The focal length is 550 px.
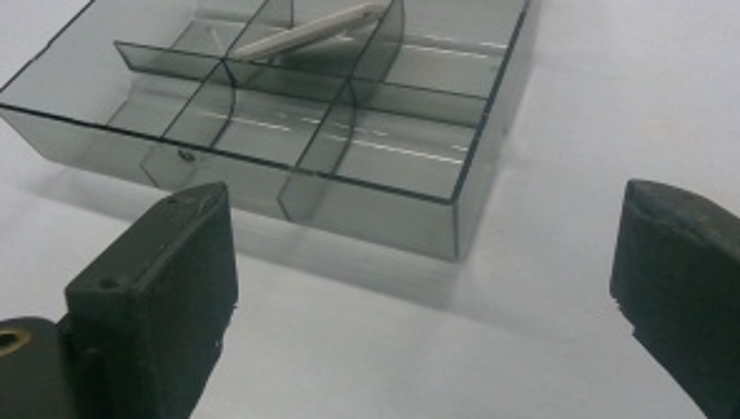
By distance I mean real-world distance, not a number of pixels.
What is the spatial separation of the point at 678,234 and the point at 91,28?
9.63 inches

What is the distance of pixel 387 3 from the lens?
253mm

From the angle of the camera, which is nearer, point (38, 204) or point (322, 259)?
point (322, 259)

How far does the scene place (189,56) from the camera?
0.237 metres

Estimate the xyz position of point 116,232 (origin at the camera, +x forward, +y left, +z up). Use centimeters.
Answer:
(22.0, 10.1, -0.9)

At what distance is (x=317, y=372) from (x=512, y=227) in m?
0.085

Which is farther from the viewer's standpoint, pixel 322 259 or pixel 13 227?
pixel 13 227

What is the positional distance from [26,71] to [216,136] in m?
0.075

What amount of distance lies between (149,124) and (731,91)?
0.250 metres

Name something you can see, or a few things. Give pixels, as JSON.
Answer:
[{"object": "smoky clear compartment box", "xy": [282, 96]}]

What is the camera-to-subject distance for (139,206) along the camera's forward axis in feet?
0.742

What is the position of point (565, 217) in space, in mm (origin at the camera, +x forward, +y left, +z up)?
(193, -70, -3)

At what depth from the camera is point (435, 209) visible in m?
0.152

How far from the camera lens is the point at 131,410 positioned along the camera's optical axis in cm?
7.1

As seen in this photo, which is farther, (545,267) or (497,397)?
(545,267)

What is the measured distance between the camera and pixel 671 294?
0.276 feet

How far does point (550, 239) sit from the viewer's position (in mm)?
189

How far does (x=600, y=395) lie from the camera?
0.156m
